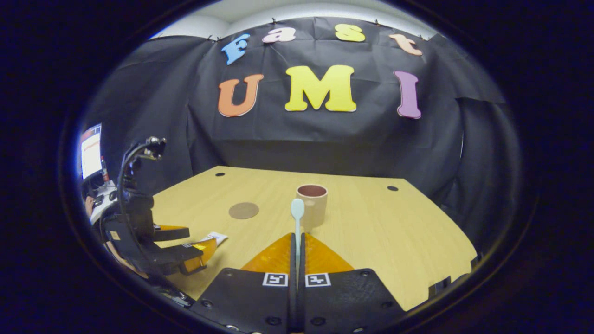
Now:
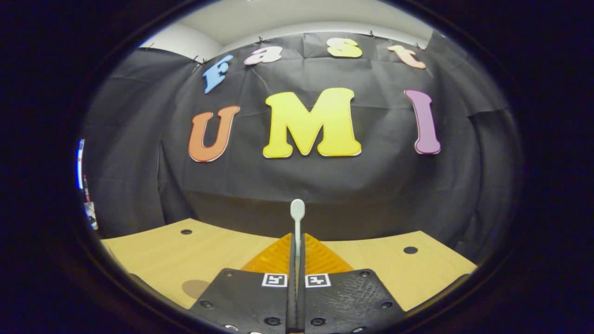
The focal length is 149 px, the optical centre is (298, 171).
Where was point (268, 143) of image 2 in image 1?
[289, 100]
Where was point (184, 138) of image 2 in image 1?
[212, 101]
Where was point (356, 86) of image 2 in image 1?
[357, 64]
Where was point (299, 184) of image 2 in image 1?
[312, 129]
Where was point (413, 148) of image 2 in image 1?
[395, 111]
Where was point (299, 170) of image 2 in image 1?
[312, 119]
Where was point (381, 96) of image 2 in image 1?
[376, 73]
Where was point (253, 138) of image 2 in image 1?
[276, 97]
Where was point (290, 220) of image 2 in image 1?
[303, 156]
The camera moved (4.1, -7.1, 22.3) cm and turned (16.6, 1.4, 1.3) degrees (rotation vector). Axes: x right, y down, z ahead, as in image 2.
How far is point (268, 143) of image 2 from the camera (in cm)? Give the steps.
In image 1: (289, 100)
Lens distortion: too large to triangulate
Depth by eye: about 54.0 cm
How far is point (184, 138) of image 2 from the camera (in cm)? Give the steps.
In image 1: (212, 101)
Lens distortion: too large to triangulate
Depth by eye: about 61.7 cm
